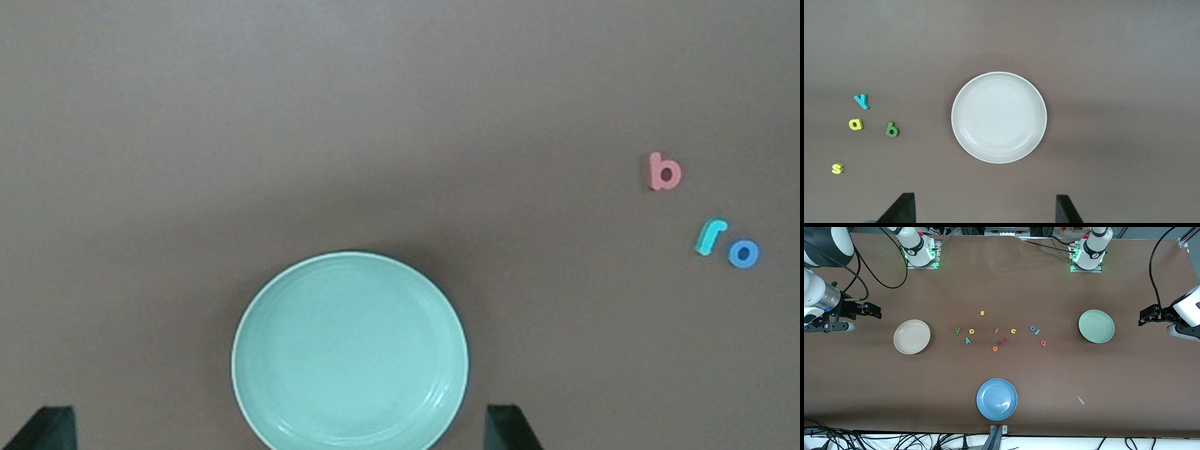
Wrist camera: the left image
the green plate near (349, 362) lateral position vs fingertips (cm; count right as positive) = 3.0
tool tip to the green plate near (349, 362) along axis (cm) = 42.0
